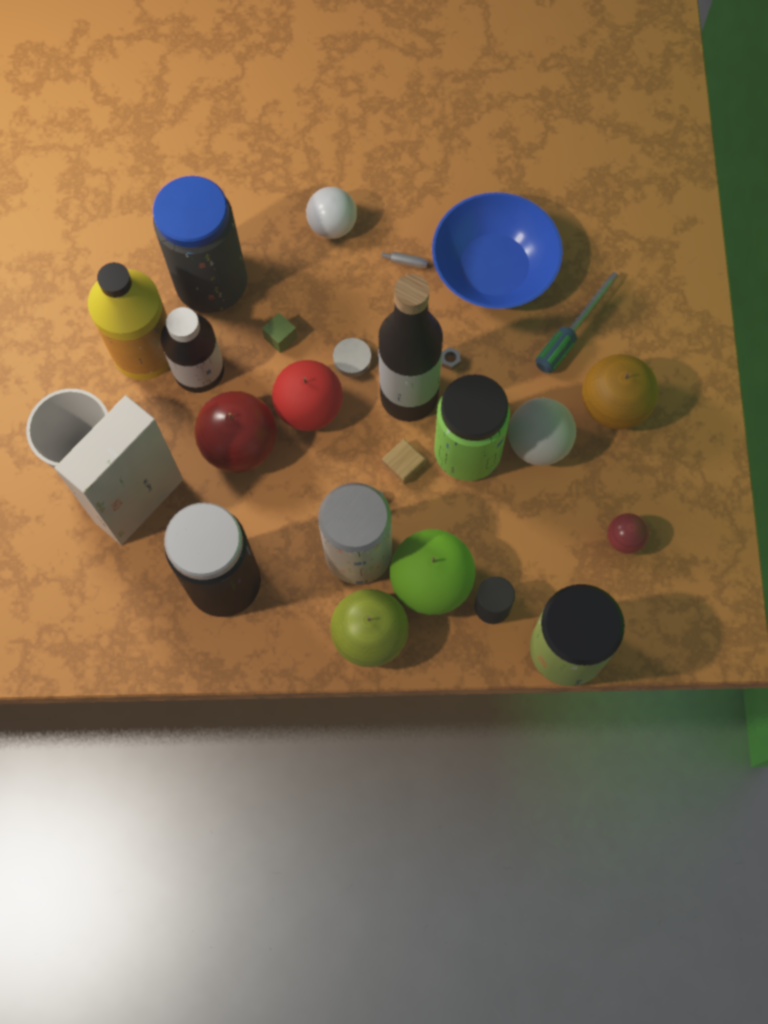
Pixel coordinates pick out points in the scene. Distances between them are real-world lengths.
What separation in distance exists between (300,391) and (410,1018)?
36.66 inches

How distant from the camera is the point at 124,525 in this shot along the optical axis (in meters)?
1.262

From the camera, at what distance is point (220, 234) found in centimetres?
124.3

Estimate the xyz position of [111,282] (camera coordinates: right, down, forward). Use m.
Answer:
(-0.251, -0.211, 1.201)

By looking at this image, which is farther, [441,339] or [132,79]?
[132,79]

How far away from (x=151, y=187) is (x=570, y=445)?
53.9 cm

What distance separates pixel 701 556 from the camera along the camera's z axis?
128.2 cm

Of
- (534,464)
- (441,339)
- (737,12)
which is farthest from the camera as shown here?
(737,12)

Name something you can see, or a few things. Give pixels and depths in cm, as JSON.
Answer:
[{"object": "can", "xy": [356, 532], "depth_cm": 116.6}, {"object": "ball", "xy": [628, 533], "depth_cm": 125.0}]

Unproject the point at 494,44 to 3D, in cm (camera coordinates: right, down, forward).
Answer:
(12.4, -52.5, 146.5)

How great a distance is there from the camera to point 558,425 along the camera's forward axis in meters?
1.257

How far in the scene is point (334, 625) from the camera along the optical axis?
1.212 m

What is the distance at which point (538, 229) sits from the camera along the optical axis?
53.94 inches

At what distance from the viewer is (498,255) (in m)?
1.380

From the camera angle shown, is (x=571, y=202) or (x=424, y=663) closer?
(x=424, y=663)

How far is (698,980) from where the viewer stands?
175.4 cm

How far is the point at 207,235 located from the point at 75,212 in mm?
252

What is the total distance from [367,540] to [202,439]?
0.211 m
